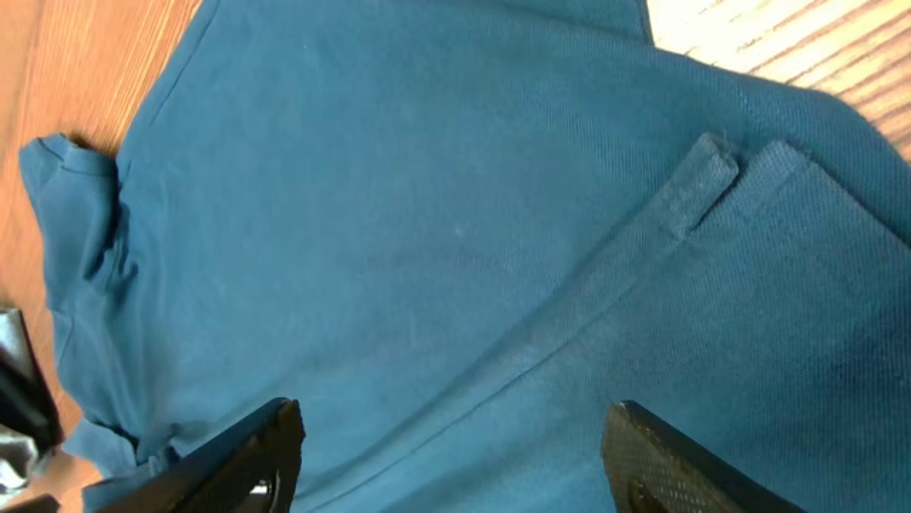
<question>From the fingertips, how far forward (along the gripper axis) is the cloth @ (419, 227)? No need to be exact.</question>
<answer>6 inches</answer>
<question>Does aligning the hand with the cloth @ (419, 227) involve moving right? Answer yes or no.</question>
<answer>no</answer>
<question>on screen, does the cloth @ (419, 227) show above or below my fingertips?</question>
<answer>above</answer>
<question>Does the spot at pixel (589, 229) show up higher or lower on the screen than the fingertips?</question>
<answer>higher</answer>
